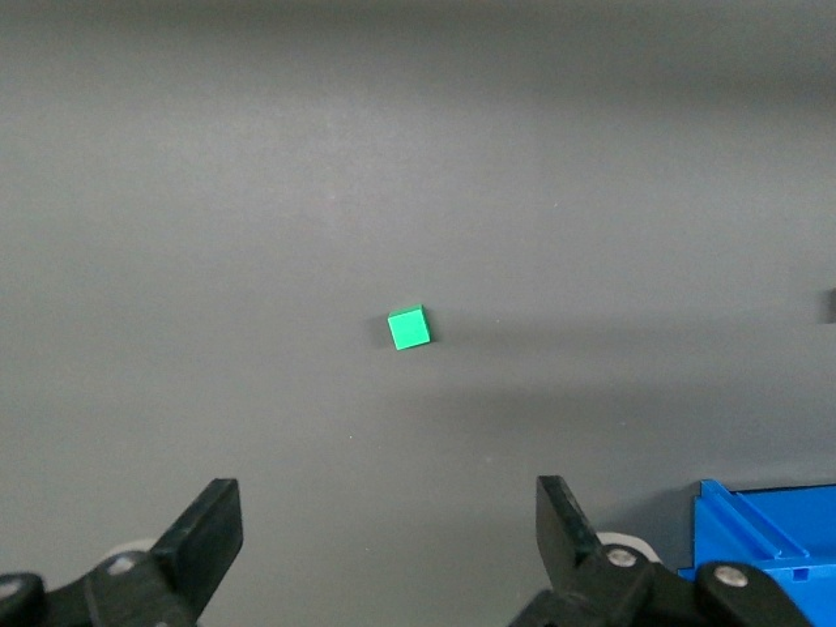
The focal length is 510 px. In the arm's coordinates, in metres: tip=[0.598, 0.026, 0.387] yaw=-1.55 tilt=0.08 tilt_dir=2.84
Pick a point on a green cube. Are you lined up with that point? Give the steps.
Green cube: at (408, 323)
Spot straight below the gripper: (420, 323)
Offset right in the image ~ -0.013 m
Offset up in the image ~ 0.001 m
Image right, in the arm's axes = (cos(yaw), sin(yaw)) = (cos(-1.55), sin(-1.55)) = (0.021, -1.000)
Image up, in the arm's axes = (-sin(yaw), cos(yaw)) = (1.000, 0.021)
Move = offset right * image right + offset up * image up = -0.013 * (0.021, -1.000) + 0.001 * (1.000, 0.021) = (0.001, 0.013) m
Goal = tip + move = (0.598, 0.026) + (0.001, 0.013) = (0.599, 0.039) m
Distance to move = sqrt(0.001**2 + 0.013**2) = 0.013 m
Lined up (within 0.02 m)? 0.013 < 0.02, so yes
